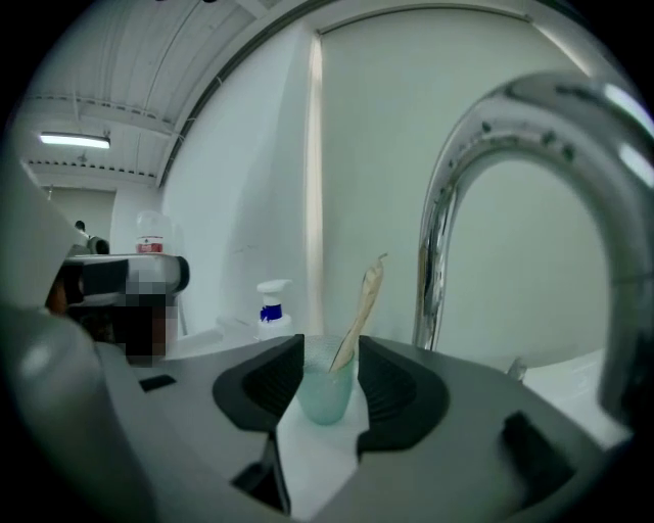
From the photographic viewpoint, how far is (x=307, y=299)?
415 millimetres

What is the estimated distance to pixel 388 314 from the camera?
0.342 meters

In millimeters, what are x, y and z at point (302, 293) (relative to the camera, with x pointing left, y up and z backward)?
(66, -87, -404)

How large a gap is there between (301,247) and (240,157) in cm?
33.4

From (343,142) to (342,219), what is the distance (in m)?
0.238

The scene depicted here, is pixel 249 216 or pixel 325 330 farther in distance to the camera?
pixel 325 330

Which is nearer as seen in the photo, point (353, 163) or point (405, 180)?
point (405, 180)

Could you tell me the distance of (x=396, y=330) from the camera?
33.1 cm

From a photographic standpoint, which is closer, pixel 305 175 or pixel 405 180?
pixel 405 180

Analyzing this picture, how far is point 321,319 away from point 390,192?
15.22 inches

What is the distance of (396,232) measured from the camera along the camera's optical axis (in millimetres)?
332

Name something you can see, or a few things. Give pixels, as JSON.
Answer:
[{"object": "cup", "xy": [328, 384]}]

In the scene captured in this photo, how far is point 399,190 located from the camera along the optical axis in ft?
1.065

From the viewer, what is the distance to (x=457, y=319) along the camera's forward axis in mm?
262

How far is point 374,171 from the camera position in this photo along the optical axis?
13.77 inches

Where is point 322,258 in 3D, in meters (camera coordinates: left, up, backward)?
(0.015, 0.006, -0.427)

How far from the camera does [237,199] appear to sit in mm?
374

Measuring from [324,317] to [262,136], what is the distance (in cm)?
52.8
